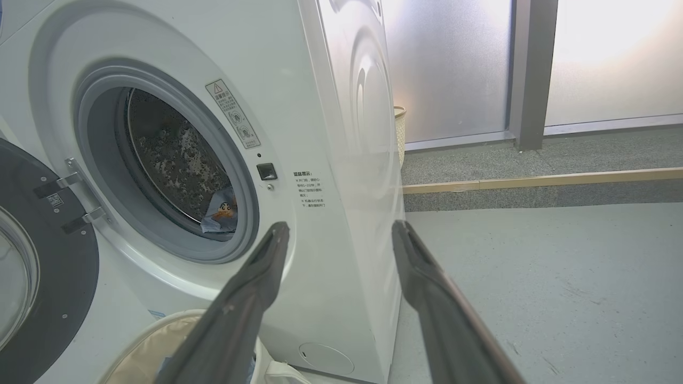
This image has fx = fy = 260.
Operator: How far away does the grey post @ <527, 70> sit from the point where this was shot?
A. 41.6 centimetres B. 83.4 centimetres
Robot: B
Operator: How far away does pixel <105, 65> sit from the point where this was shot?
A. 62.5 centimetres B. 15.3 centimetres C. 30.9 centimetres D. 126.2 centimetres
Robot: C
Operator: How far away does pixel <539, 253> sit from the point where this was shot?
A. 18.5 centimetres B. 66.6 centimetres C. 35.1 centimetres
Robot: B
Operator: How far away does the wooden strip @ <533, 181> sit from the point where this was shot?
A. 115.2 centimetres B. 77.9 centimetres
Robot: B
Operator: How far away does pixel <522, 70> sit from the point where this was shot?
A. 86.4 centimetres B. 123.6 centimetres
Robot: A
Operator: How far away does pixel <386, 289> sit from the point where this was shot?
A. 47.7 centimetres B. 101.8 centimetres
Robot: A
